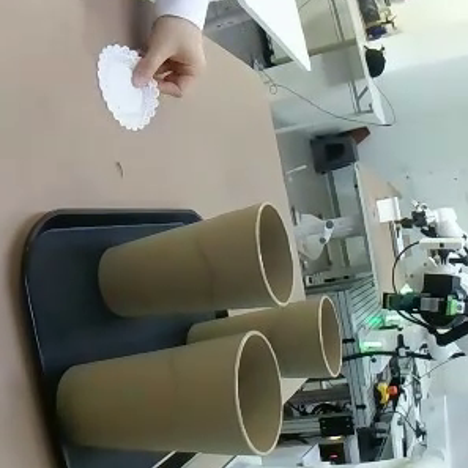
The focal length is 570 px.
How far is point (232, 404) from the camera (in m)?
0.354
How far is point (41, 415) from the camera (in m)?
0.414
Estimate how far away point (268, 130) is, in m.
1.074
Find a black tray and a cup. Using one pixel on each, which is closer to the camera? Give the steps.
Black tray: pixel (73, 328), depth ≈ 45.7 cm
Cup: pixel (202, 396), depth ≈ 36.3 cm
Comparison: 36.3 < 45.7
Closer: cup
